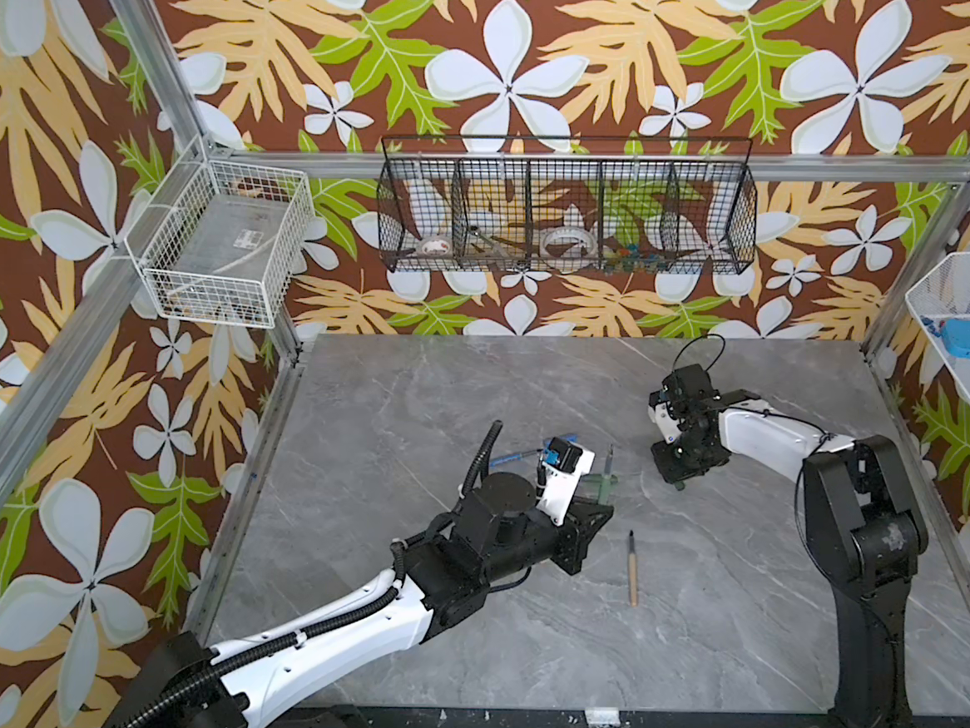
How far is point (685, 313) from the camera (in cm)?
121.0
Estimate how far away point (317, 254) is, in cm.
110.4
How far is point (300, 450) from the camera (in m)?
1.083
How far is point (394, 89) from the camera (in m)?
0.874
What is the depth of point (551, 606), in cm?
90.0
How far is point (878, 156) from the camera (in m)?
0.952
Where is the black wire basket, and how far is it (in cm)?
(461, 203), 98.6 cm
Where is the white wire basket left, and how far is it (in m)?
(222, 242), 0.874 m
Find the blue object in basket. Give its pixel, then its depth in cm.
(967, 339), 87.2 cm
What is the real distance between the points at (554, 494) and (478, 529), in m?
0.124
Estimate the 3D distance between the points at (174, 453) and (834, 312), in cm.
118.5
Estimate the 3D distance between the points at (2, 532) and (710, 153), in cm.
101.0
